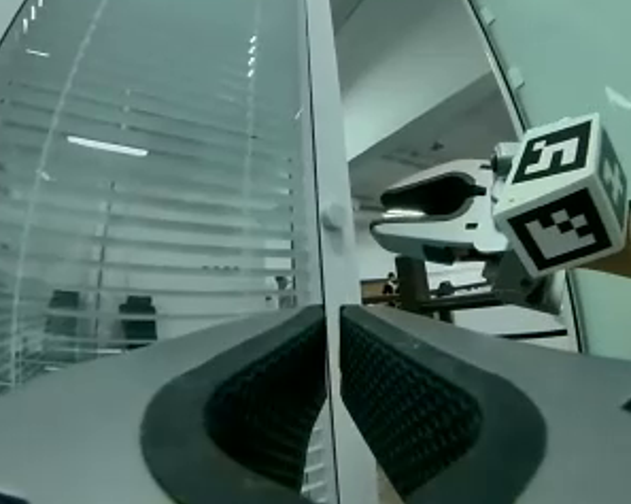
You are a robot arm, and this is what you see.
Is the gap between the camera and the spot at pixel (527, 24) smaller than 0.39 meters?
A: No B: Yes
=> A
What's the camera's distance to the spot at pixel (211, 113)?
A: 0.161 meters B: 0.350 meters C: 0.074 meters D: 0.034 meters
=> B
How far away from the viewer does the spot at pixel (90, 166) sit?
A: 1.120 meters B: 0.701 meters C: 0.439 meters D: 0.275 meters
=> D
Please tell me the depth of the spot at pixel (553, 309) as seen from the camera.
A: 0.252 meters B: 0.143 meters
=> A
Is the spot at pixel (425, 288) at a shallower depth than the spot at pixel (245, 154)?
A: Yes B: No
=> B
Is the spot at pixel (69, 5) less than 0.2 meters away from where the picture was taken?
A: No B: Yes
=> A
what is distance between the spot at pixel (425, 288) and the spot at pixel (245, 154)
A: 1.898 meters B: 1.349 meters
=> A
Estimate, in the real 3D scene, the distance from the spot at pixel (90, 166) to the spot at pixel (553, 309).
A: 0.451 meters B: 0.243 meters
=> A
